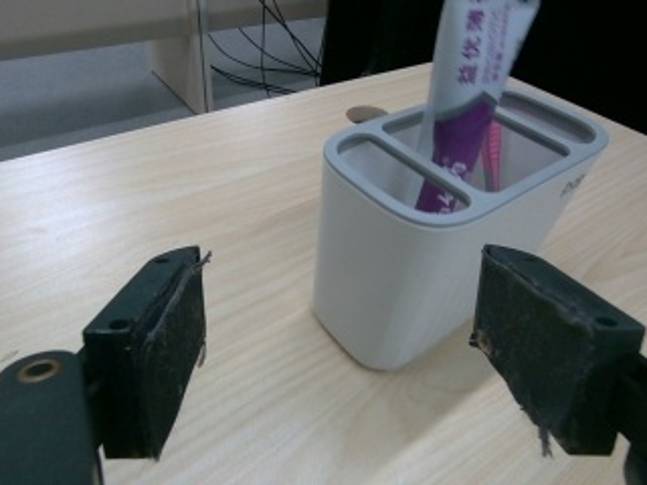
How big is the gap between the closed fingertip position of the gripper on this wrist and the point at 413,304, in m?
0.095

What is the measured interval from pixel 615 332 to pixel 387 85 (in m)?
0.524

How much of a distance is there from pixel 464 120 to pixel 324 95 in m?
0.338

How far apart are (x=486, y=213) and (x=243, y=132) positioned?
0.305 meters

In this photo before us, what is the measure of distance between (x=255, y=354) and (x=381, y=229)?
0.111 m

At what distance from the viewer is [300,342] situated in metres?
0.253

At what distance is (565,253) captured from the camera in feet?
1.107

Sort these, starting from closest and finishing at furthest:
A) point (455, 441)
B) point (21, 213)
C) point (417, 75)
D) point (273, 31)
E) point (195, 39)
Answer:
1. point (455, 441)
2. point (21, 213)
3. point (417, 75)
4. point (195, 39)
5. point (273, 31)

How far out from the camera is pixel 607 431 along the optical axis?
0.238 feet

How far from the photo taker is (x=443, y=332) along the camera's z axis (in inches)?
9.92

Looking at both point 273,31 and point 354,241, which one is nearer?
point 354,241

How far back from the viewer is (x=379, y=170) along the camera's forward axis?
0.730ft

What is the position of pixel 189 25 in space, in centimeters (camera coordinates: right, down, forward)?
(-46.7, -75.5, 150.0)

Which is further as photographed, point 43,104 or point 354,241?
point 43,104

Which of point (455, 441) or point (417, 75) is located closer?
point (455, 441)

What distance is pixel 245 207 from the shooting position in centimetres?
34.0

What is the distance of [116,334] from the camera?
6.4 cm

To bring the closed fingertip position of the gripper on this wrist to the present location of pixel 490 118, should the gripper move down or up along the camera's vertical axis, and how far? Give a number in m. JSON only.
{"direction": "up", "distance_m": 0.064}

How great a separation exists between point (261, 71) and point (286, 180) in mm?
1853

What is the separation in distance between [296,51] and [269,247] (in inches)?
78.54

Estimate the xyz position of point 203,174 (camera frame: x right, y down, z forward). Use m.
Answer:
(-0.102, -0.057, 0.367)

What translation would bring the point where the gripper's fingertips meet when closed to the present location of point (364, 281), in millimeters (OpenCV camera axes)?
(14, 11, 93)

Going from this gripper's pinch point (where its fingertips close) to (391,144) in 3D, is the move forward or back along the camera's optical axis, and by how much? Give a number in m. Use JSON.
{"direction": "forward", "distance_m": 0.095}

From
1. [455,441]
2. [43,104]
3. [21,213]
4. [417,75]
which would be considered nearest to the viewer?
[455,441]

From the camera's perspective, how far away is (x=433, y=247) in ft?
0.570

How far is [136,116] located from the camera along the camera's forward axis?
5.684 feet

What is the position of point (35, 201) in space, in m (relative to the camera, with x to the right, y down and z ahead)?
(-0.217, -0.031, 0.321)
